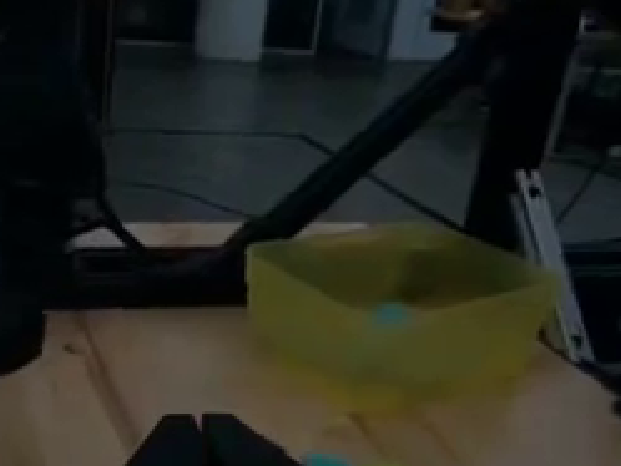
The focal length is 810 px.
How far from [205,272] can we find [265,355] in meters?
0.09

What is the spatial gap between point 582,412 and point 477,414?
7.1 cm

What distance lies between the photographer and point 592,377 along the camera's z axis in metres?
0.60

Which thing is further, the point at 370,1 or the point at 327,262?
the point at 370,1

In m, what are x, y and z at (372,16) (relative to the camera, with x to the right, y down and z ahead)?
(0.375, -1.439, 5.785)

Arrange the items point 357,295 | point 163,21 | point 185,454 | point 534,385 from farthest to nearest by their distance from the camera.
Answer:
point 163,21
point 357,295
point 534,385
point 185,454

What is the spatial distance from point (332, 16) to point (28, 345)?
5629 mm

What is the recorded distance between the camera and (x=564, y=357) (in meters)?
0.62

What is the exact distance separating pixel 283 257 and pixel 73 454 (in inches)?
8.75

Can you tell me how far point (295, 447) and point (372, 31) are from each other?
5.57m

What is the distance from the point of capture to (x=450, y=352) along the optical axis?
51.9cm

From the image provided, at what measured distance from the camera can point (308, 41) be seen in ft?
18.85

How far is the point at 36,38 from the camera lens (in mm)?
487

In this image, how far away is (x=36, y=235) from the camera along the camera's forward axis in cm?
52.5

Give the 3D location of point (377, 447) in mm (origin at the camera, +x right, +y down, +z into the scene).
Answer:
(36, 120, 463)

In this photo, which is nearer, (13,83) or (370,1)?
(13,83)

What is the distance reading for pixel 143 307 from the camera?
1.914ft

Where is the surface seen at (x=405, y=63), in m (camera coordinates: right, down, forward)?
(0.610, -1.160, 6.011)

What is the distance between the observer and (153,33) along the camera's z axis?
545.4cm

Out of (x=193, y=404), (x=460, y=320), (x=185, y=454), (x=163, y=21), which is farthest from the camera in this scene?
(x=163, y=21)

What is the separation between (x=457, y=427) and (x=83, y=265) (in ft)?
0.93

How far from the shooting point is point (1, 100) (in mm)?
480

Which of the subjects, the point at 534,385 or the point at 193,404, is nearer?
the point at 193,404
